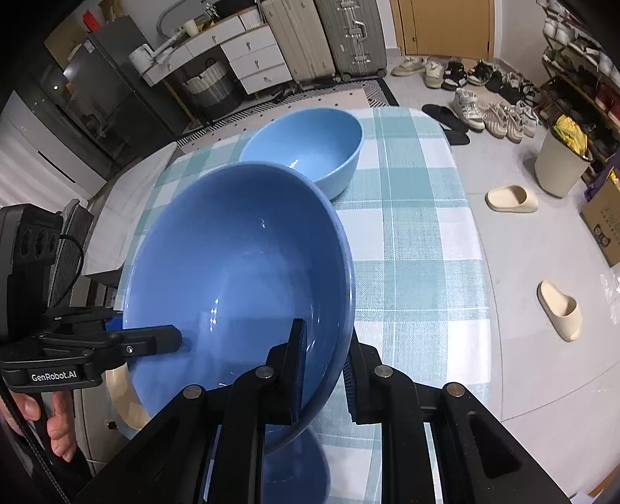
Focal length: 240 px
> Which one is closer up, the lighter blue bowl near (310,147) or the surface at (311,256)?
surface at (311,256)
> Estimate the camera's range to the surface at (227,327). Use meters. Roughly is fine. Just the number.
0.18
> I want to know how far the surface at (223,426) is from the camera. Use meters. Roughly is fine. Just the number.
0.05
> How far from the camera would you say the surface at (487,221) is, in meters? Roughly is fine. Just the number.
0.68
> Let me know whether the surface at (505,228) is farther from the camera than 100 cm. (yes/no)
no
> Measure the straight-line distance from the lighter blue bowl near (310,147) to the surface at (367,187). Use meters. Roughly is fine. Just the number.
0.11
